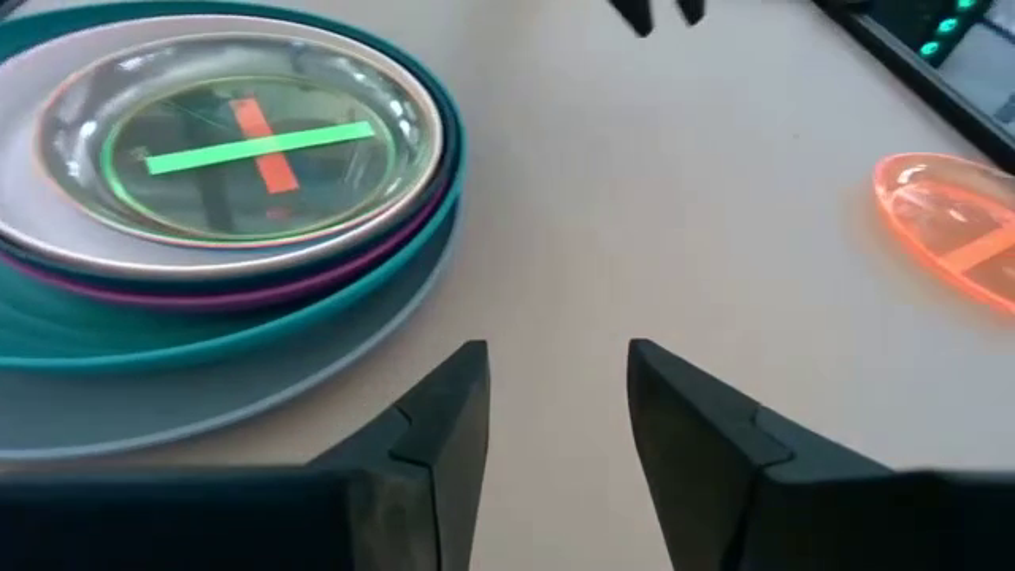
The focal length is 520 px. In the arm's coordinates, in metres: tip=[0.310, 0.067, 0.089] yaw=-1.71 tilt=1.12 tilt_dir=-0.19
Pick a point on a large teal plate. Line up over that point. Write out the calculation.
Large teal plate: at (159, 337)
Going straight down, the gripper lands at: (506, 528)
Error right in the image ≈ -0.131 m
Error up in the image ≈ 0.053 m
Image right, in the arm's axes = (cos(yaw), sin(yaw)) = (cos(-1.71), sin(-1.71)) = (-0.139, -0.990)
Image up, in the arm's axes = (-sin(yaw), cos(yaw)) = (0.990, -0.139)
Move = error right × image right + error up × image up = -0.131 × (-0.139, -0.990) + 0.053 × (0.990, -0.139) = (0.071, 0.122) m
Goal = tip + move = (0.310, 0.067) + (0.071, 0.122) = (0.381, 0.189) m
Length of the move = √(0.071² + 0.122²) = 0.141 m
Already lined up (within 0.02 m)? 0.141 ≥ 0.02, so no
